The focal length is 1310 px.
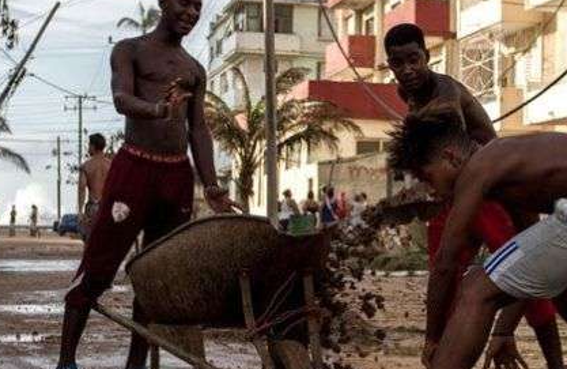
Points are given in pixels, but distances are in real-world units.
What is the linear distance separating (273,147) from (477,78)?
1287cm

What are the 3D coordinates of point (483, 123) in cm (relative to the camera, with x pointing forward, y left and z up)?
(603, -92, 28)

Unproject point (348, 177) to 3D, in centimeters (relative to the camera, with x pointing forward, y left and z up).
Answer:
(4080, -203, 21)

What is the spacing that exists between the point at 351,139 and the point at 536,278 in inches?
1742

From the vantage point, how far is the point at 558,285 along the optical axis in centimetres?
441

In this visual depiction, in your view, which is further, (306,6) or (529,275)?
(306,6)

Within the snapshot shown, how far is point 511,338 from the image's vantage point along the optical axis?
5595 mm

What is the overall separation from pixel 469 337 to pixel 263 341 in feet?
3.73

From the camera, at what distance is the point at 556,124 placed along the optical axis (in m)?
32.8

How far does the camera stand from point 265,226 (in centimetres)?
536

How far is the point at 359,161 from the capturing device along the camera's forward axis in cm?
4084

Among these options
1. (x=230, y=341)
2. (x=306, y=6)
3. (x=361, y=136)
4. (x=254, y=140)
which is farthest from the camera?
(x=306, y=6)

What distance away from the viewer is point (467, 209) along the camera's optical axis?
436 cm

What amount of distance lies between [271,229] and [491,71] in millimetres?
33544

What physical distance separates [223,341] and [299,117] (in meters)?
27.7

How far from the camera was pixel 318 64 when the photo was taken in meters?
72.6

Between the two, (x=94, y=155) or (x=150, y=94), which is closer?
(x=150, y=94)

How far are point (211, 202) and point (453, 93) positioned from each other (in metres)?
1.23

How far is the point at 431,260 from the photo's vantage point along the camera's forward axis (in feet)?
20.0

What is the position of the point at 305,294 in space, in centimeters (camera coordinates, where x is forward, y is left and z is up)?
(534, -9, -45)

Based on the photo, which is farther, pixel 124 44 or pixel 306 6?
pixel 306 6

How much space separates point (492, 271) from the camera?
14.5 feet

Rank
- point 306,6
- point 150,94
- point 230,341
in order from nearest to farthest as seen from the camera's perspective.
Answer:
point 150,94 < point 230,341 < point 306,6
